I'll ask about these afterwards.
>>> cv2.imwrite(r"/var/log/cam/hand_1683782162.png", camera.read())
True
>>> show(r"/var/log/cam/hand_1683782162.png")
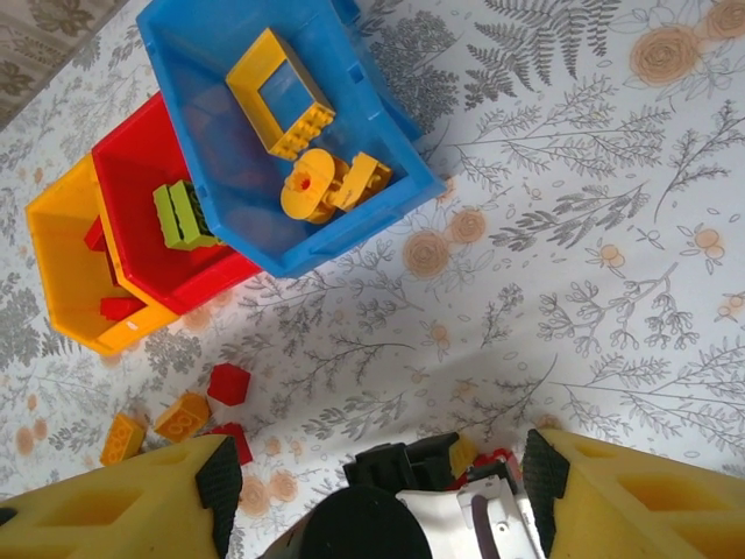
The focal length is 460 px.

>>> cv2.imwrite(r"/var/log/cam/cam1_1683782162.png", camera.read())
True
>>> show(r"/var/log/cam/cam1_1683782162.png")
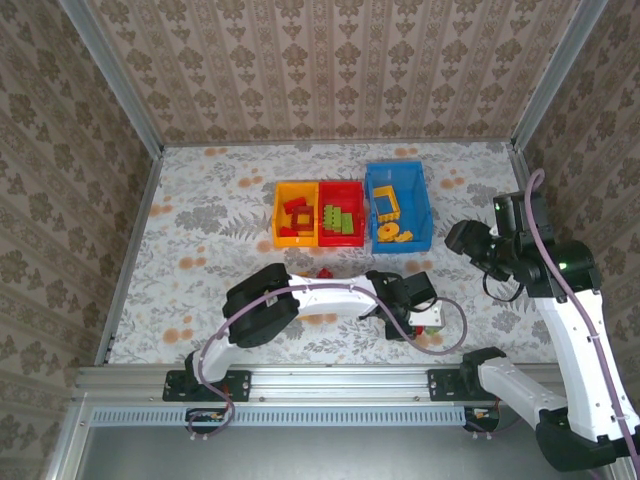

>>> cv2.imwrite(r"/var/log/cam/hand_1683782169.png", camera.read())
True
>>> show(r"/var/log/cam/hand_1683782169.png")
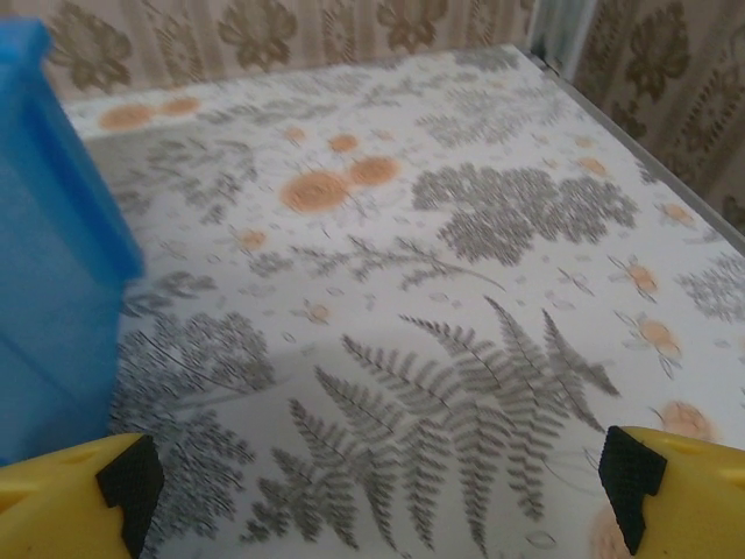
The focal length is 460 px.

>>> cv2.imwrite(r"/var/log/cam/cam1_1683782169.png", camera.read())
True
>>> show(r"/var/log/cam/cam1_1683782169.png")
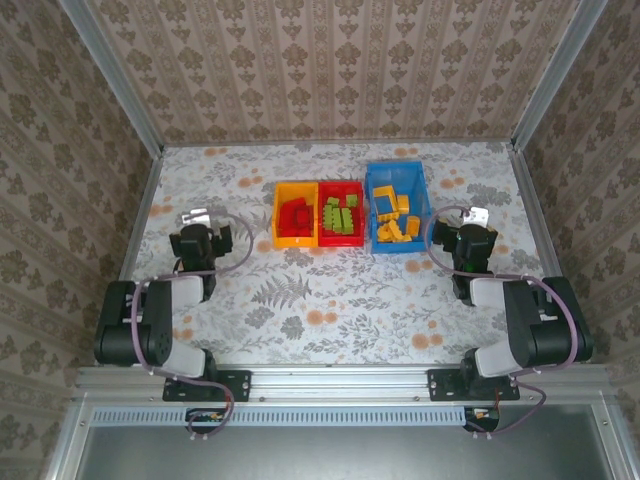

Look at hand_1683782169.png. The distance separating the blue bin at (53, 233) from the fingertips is 15 centimetres.
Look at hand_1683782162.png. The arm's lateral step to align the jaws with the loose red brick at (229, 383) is 14 centimetres left.
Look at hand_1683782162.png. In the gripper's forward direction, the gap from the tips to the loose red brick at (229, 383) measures 29 centimetres.
